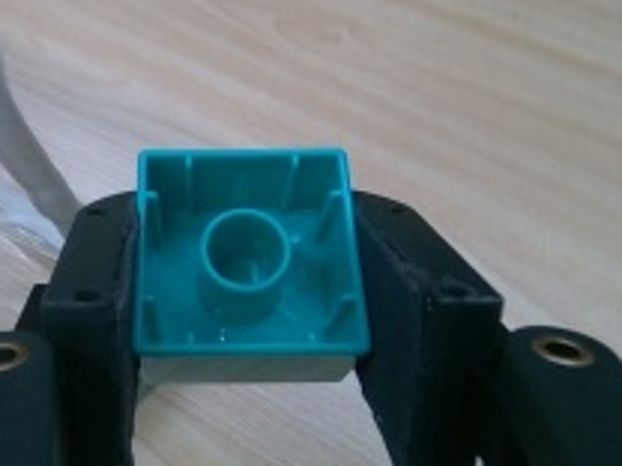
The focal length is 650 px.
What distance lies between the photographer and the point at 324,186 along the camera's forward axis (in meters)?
0.110

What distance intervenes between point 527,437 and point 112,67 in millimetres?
220

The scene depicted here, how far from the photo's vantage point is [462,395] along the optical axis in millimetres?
80

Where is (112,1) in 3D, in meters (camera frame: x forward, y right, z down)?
(0.264, -0.085, -0.100)

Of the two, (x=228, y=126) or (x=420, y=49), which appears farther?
(x=420, y=49)

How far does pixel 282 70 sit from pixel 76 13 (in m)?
0.093

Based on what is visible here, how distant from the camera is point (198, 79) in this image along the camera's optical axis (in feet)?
0.805

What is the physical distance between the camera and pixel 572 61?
0.268m

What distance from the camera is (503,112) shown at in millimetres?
251

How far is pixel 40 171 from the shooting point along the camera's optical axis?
13.4 cm

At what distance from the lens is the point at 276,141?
234 millimetres

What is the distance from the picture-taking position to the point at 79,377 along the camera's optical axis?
2.77 inches

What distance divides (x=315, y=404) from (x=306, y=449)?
13 mm

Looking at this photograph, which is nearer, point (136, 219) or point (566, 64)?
point (136, 219)

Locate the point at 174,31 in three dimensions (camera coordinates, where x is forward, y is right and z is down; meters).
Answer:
(0.258, -0.056, -0.083)

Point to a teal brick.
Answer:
[246, 273]

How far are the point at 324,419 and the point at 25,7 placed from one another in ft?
0.678

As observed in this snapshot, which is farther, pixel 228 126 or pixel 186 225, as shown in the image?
pixel 228 126
